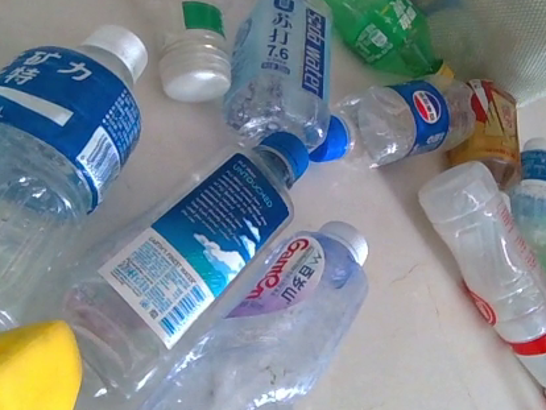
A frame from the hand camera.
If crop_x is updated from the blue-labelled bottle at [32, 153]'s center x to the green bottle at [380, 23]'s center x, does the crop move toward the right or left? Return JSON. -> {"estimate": "right"}
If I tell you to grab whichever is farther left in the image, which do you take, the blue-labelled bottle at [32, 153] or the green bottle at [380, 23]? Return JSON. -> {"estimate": "the blue-labelled bottle"}
